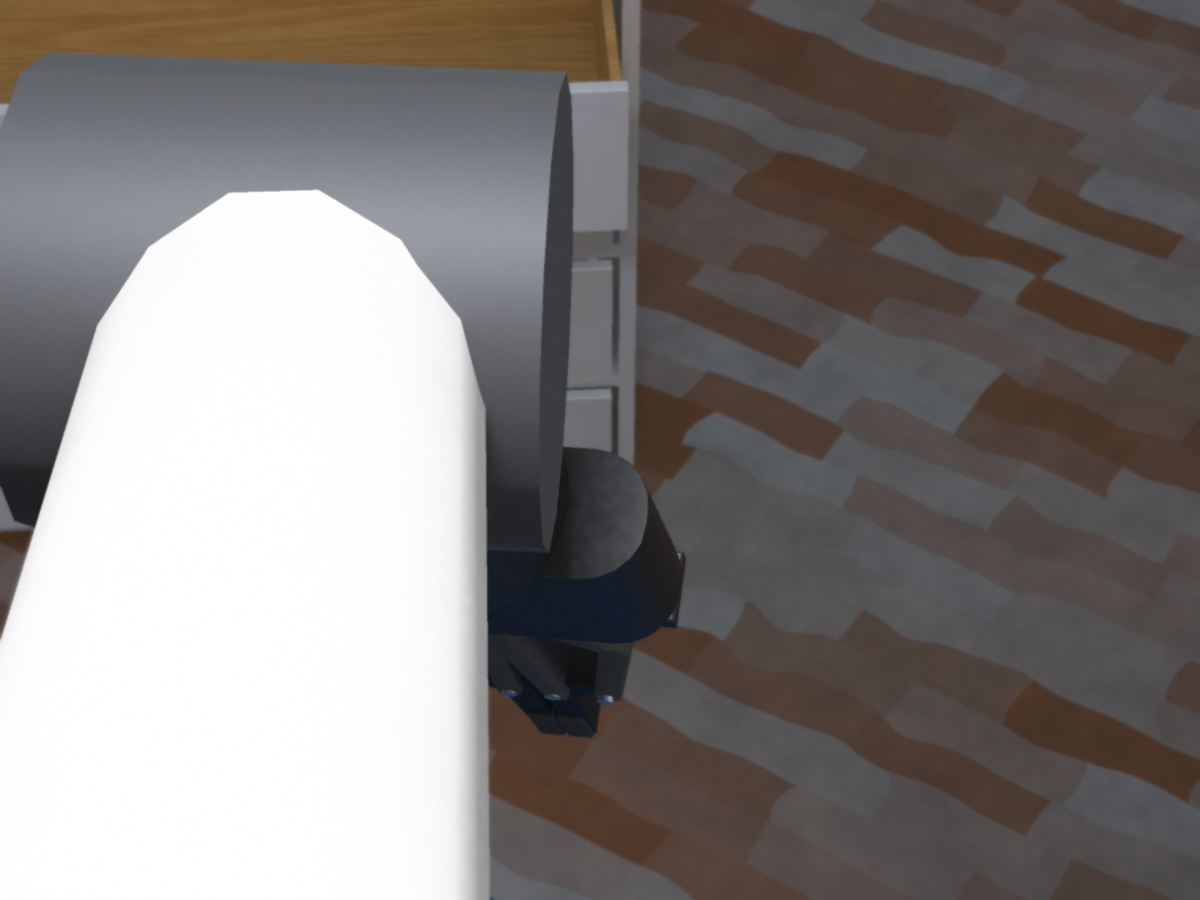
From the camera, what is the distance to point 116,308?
0.466 m

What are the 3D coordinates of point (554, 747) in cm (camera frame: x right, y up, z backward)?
(-3.9, -25.4, -224.8)

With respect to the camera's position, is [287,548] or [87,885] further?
[287,548]

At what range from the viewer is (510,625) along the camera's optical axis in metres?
0.659

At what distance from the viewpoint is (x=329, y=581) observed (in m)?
0.359

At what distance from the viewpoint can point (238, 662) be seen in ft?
1.094

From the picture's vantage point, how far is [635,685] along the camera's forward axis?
2.297 metres

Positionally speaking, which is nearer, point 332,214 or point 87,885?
point 87,885

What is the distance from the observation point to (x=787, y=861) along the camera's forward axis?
216.2cm

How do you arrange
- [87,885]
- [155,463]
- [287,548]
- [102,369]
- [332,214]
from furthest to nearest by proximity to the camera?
[332,214]
[102,369]
[155,463]
[287,548]
[87,885]

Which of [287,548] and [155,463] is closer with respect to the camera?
[287,548]

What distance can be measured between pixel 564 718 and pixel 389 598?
1.323 ft

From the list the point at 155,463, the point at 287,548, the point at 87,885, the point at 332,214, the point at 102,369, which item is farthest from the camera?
the point at 332,214

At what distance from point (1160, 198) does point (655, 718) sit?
0.895 meters

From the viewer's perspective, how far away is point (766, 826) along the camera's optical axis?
218.8cm

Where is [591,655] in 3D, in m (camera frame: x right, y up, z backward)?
(-0.002, -0.057, -0.729)

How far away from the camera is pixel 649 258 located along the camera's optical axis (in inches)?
106.66

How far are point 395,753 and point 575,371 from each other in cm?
198.9

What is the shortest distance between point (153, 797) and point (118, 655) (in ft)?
0.112

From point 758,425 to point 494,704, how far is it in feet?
1.397

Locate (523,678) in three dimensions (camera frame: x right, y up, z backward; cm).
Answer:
(-2.1, -6.3, -73.0)

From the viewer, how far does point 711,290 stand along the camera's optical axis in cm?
267.3

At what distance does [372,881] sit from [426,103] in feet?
0.712
